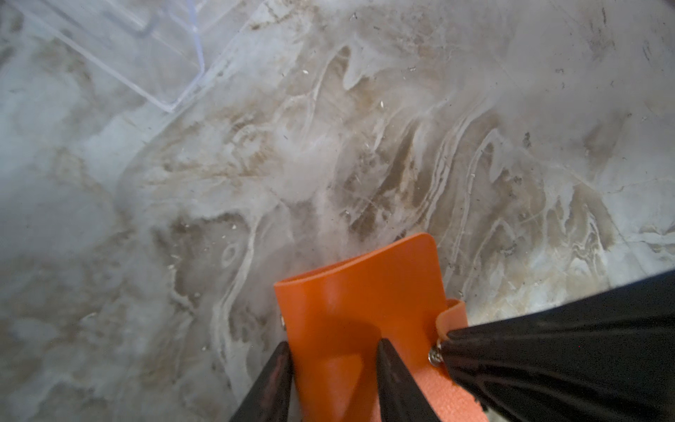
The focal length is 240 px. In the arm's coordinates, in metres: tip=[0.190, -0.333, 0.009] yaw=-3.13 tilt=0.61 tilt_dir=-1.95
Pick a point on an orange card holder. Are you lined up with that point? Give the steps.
Orange card holder: at (359, 303)
Spot straight below the gripper: (331, 359)
Gap right in the picture ≈ 0.008 m
Gap up in the picture ≈ 0.021 m
Picture right, in the arm's axes = (cos(yaw), sin(yaw)) = (cos(-3.13), sin(-3.13)) = (-1.000, -0.012)
Picture up, in the arm's axes = (-sin(yaw), cos(yaw)) = (0.012, -1.000)
Move = gap right × picture right + gap up × picture up = 0.008 × (-1.000, -0.012) + 0.021 × (0.012, -1.000) = (-0.008, -0.021) m
Goal = tip + move = (0.190, -0.333) + (-0.008, -0.021) = (0.182, -0.354) m
Distance to move = √((-0.008)² + (-0.021)²) = 0.022 m
Lined up (within 0.02 m)? 0.022 ≥ 0.02, so no
